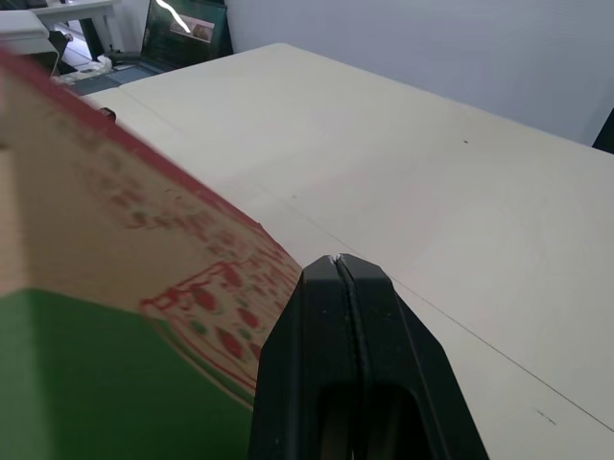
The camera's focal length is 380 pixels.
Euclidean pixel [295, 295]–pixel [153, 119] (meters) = 0.60
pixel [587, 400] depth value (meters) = 0.26
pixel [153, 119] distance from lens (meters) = 0.59
